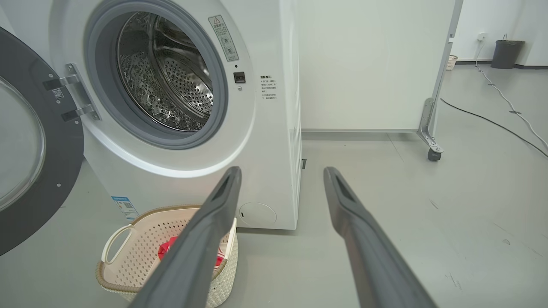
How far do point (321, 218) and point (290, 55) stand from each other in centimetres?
49.5

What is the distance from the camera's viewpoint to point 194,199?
1.964 ft

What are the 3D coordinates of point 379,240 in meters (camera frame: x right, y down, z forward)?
(0.037, 0.025, 0.072)

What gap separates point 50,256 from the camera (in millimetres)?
642

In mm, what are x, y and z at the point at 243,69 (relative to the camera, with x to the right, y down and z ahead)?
(-57, -191, 405)

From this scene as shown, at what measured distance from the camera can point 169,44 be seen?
760mm

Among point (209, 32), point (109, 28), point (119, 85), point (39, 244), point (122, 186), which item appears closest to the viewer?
point (209, 32)

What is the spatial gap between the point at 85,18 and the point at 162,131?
0.885ft

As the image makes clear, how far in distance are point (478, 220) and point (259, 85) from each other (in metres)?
0.770

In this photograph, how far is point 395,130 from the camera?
1.017 m

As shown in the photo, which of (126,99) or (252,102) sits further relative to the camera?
(126,99)

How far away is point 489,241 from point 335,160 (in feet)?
1.927

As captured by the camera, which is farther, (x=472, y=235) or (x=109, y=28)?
(x=472, y=235)

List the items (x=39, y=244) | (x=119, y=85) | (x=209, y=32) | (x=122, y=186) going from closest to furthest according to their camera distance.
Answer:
(x=209, y=32), (x=119, y=85), (x=122, y=186), (x=39, y=244)

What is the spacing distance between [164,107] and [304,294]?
2.536ft

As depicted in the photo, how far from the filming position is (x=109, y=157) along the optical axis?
0.556 meters

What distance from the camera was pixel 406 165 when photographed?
2.949 feet

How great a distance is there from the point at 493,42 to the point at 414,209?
3169 millimetres

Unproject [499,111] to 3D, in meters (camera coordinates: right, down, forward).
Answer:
(1.470, -0.371, 1.277)

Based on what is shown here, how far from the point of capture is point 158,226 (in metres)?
0.586

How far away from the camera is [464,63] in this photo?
8.241ft

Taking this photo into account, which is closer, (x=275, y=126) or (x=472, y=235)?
(x=275, y=126)

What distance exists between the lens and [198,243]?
0.068m
